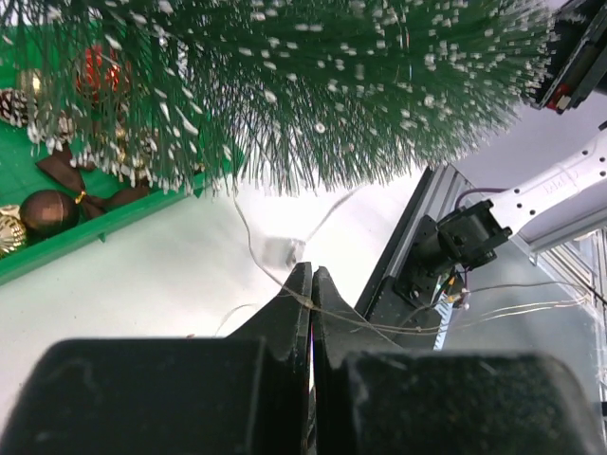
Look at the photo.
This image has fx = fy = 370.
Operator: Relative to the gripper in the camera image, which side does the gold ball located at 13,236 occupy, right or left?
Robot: left
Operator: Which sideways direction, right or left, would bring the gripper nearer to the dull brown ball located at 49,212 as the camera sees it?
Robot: left
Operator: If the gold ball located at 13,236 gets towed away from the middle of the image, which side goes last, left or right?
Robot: right
